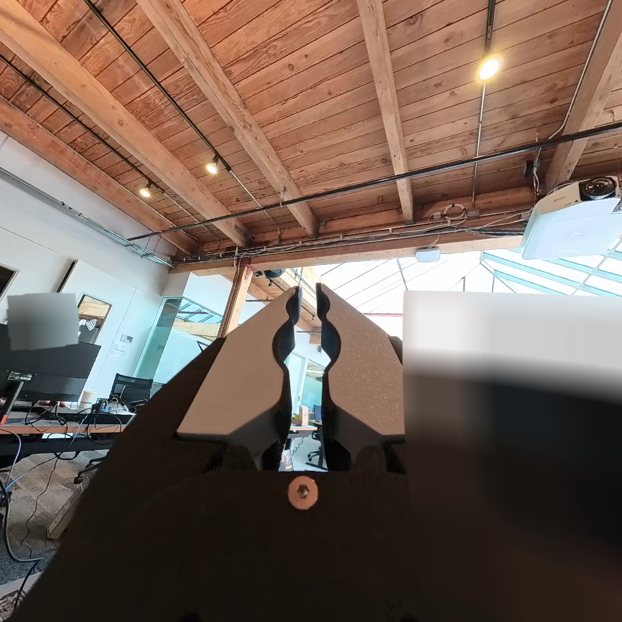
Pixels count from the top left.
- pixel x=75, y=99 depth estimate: 7.5 feet.
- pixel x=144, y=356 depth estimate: 14.8 feet.
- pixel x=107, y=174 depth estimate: 11.5 feet.
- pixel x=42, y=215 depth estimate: 11.3 feet.
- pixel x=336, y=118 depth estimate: 7.5 feet.
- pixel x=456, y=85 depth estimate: 6.3 feet.
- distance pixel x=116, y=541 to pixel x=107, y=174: 15.7 feet.
